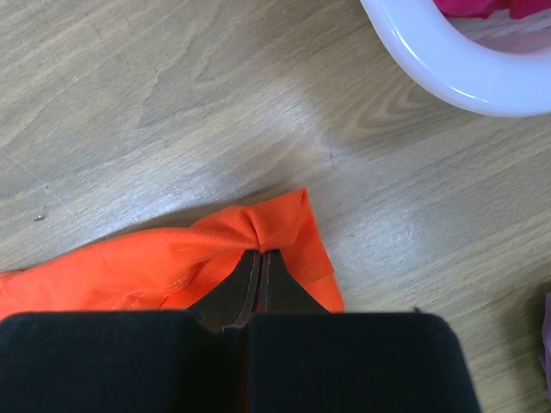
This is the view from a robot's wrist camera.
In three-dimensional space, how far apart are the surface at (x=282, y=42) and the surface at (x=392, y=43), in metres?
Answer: 0.113
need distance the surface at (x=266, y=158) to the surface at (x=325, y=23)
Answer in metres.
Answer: 0.076
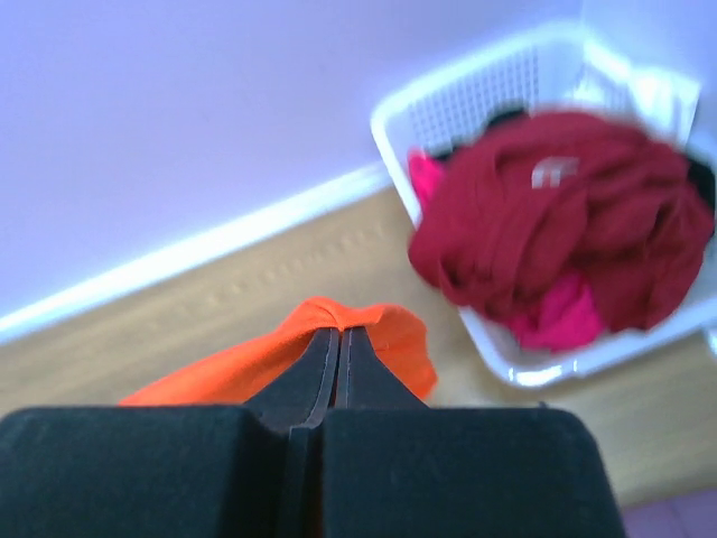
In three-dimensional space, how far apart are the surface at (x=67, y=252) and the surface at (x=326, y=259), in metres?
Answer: 0.348
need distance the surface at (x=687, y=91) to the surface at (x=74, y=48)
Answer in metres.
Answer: 0.539
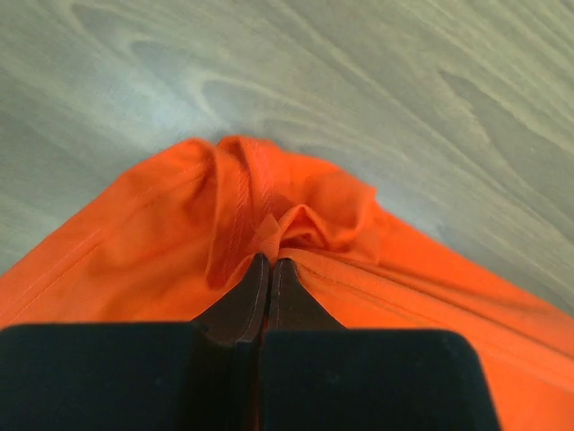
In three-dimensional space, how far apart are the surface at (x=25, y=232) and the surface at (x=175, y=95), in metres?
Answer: 0.096
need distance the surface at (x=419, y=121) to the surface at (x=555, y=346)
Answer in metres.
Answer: 0.180
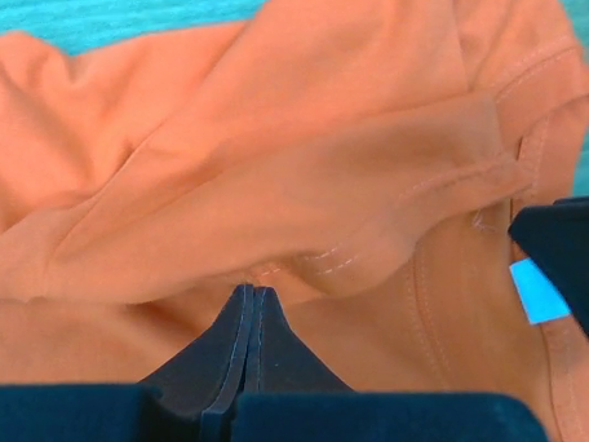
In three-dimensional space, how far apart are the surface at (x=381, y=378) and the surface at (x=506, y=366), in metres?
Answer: 0.059
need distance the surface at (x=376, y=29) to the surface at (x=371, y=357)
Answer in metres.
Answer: 0.130
